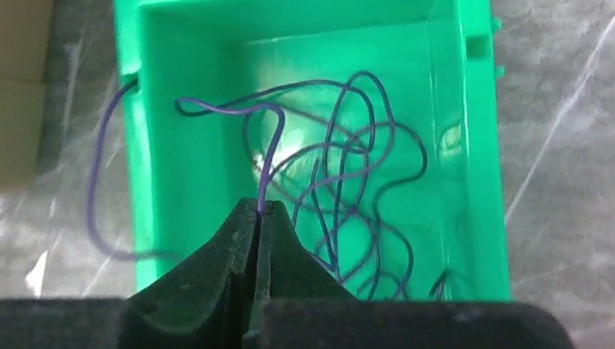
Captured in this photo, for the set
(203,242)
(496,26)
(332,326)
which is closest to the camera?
(332,326)

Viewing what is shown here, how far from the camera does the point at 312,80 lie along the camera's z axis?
23.7 cm

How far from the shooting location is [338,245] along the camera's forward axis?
24.3cm

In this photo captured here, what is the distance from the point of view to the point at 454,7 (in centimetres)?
15.8

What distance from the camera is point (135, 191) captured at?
174mm

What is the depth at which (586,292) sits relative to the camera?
233 mm

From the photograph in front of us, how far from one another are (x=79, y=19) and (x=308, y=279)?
225 millimetres

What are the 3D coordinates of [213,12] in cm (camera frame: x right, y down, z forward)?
(-3.4, -5.8, 18.1)

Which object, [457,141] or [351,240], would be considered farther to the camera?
[351,240]

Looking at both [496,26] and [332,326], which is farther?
[496,26]

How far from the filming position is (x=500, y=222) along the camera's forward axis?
161 mm

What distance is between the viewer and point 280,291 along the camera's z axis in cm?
8.2

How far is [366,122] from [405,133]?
0.018 m

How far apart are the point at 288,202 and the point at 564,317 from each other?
0.131 meters

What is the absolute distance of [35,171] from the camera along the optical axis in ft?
0.831

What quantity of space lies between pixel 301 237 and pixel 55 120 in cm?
14.1

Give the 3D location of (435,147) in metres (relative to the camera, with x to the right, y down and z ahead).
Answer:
(0.056, -0.012, 0.233)

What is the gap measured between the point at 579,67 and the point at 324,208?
0.126m

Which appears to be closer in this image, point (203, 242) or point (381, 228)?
point (203, 242)

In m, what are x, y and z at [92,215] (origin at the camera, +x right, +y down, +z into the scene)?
(-0.111, 0.021, 0.262)

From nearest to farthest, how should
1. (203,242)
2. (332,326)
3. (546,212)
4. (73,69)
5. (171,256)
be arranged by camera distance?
1. (332,326)
2. (171,256)
3. (203,242)
4. (546,212)
5. (73,69)

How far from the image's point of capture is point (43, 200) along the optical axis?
26.5cm
